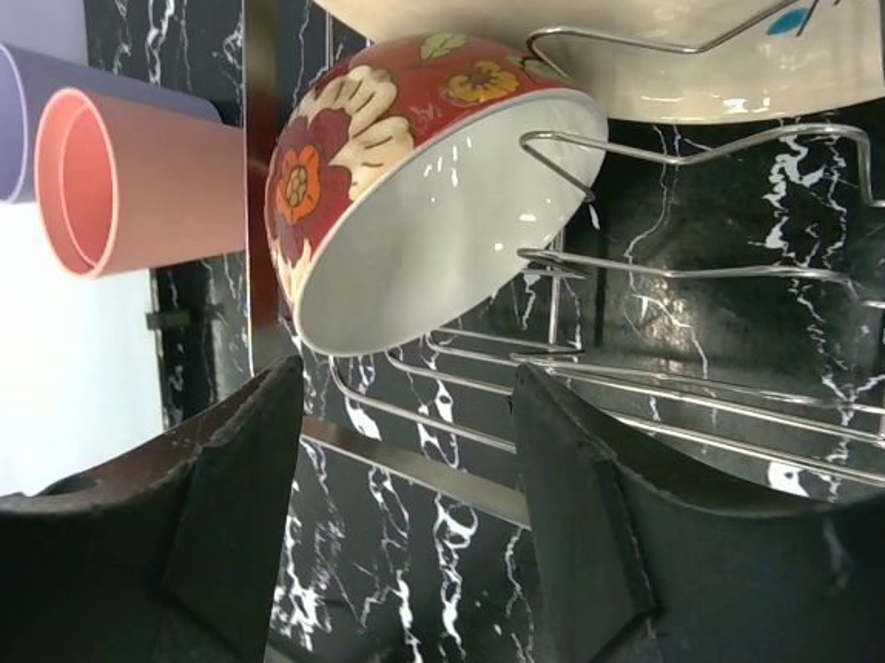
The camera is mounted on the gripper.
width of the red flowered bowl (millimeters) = 96
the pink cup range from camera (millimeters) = 257
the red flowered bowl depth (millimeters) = 143
